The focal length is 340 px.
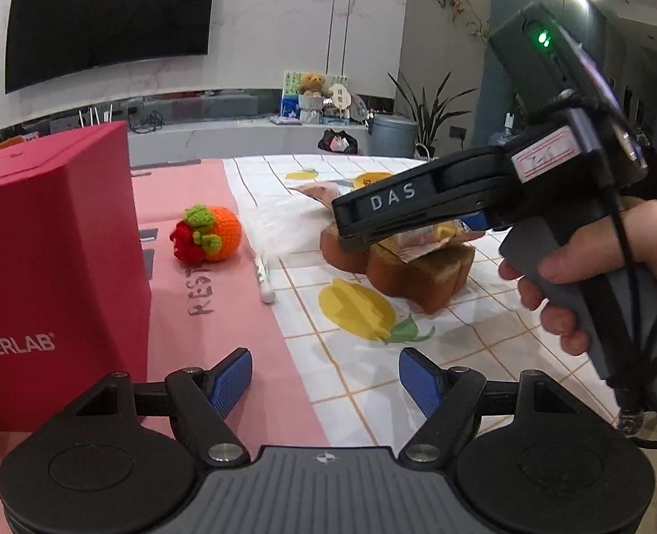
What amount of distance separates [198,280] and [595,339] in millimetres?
257

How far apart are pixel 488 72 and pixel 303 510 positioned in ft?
9.399

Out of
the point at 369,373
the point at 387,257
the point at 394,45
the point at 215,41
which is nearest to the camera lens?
the point at 369,373

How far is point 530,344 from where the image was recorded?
8.14 inches

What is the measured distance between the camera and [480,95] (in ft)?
7.206

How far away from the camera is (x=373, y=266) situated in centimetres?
24.7

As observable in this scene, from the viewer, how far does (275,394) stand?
16.2 centimetres

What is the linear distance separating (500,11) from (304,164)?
2711mm

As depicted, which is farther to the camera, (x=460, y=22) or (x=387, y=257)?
(x=460, y=22)

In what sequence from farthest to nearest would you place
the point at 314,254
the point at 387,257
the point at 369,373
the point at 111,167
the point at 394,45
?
the point at 394,45
the point at 314,254
the point at 387,257
the point at 369,373
the point at 111,167

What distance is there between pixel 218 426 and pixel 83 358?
87mm

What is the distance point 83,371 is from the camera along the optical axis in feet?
0.371

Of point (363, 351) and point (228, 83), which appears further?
point (228, 83)

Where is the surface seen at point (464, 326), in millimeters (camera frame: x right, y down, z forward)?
(94, 41, 220)

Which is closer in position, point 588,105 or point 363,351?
point 588,105

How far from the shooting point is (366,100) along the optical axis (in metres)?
1.945

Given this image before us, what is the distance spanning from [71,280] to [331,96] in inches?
76.24

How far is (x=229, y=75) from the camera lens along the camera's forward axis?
5.172ft

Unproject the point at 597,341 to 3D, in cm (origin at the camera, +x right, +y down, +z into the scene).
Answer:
(13.8, 3.7, 13.0)

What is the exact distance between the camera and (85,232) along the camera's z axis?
98 millimetres

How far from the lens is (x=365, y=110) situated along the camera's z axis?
190.4 cm

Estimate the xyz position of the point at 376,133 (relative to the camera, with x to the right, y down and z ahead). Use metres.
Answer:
(0.250, -0.692, 1.658)

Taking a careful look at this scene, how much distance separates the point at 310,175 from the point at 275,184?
0.216 feet
